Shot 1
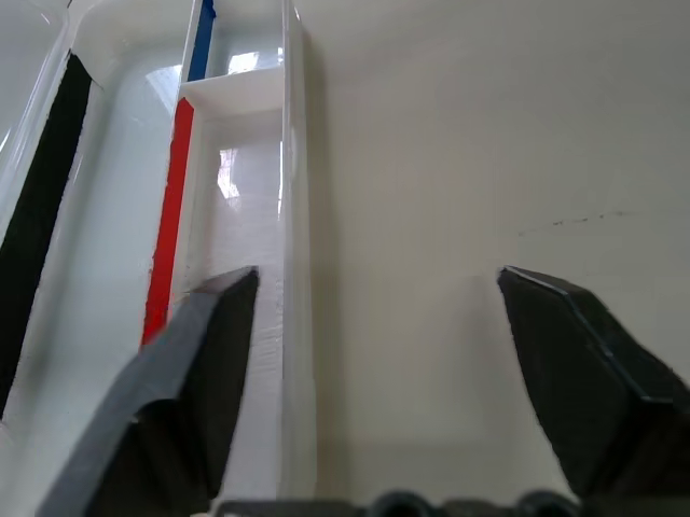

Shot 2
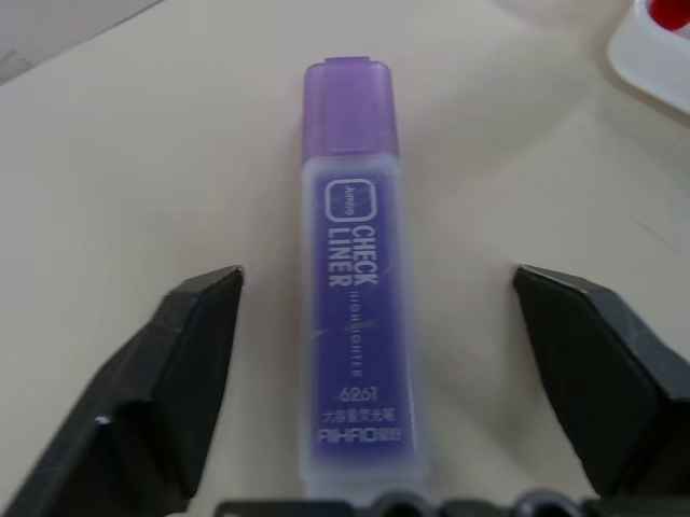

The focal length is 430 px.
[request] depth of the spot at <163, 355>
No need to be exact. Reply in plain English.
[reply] I'd estimate 63mm.
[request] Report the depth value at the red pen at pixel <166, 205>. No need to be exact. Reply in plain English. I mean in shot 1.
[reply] About 129mm from the camera.
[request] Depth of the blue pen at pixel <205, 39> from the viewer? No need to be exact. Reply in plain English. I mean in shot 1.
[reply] The blue pen at pixel <205, 39> sits about 161mm away.
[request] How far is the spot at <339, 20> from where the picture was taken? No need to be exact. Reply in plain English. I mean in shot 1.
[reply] About 167mm from the camera.
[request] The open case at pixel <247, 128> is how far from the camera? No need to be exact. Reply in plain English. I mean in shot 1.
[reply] Its depth is about 145mm.
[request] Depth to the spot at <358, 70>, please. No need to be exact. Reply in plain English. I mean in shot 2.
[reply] Somewhere near 113mm.
